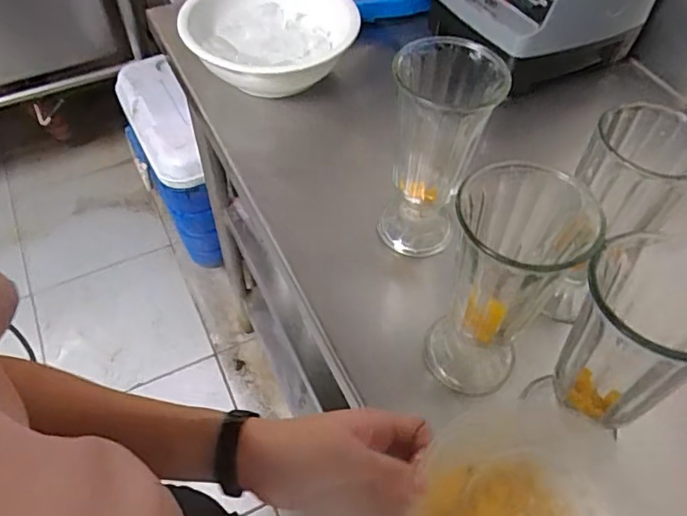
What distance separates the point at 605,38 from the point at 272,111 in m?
0.424

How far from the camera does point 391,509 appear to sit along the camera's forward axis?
0.327m

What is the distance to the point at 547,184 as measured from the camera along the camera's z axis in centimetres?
35.7

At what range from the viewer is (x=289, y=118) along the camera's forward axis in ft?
2.166

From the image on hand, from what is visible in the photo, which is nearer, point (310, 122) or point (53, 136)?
point (310, 122)

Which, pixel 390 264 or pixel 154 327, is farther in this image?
pixel 154 327

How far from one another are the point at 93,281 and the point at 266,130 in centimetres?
119.9

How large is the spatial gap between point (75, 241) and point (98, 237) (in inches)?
3.28

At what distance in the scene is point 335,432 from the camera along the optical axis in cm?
33.5

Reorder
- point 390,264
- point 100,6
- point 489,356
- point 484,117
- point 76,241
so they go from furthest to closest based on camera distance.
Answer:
point 76,241
point 100,6
point 390,264
point 489,356
point 484,117

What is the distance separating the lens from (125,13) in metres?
1.453

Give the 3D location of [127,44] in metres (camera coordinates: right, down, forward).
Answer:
(-0.576, -0.570, 1.490)

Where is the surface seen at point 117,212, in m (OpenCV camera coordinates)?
(-0.705, -0.141, 1.740)

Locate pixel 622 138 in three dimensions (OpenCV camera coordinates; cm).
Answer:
(20.9, -9.0, 41.9)

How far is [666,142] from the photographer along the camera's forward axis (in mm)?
415

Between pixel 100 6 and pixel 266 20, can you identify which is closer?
pixel 266 20

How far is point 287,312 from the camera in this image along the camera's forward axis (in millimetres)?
966

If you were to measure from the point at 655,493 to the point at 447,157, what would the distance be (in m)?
0.468

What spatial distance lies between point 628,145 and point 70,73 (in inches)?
59.03

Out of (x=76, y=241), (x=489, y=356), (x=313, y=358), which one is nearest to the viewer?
(x=489, y=356)

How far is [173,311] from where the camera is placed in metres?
1.529

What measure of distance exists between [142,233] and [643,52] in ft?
4.513

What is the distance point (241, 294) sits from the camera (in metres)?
1.372
